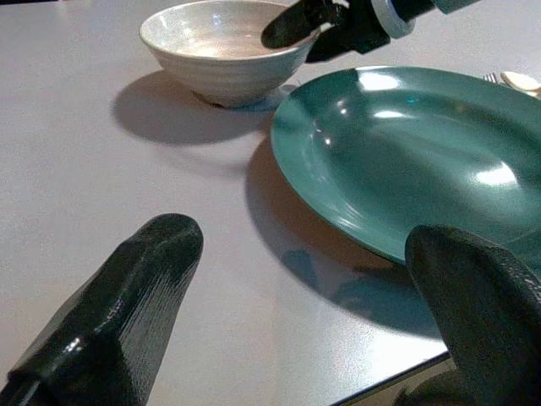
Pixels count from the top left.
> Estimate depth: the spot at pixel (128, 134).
28.2 cm
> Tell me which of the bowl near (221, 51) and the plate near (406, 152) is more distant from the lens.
the bowl
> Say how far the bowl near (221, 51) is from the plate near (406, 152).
20.7 cm
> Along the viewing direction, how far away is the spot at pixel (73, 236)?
20.6 cm
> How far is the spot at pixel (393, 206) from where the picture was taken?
21.8 cm
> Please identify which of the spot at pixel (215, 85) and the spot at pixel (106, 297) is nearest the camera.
the spot at pixel (106, 297)
